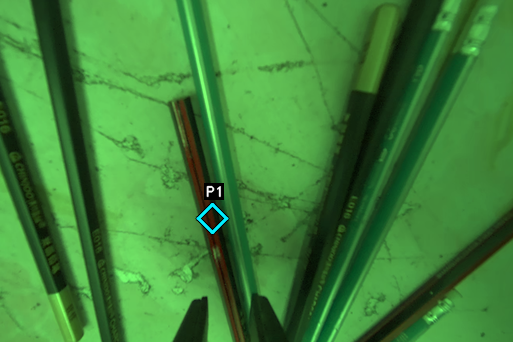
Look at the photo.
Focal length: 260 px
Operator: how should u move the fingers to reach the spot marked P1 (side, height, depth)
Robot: I'd say 0.2 inches to the left, 1.1 inches up and 0.6 inches forward.
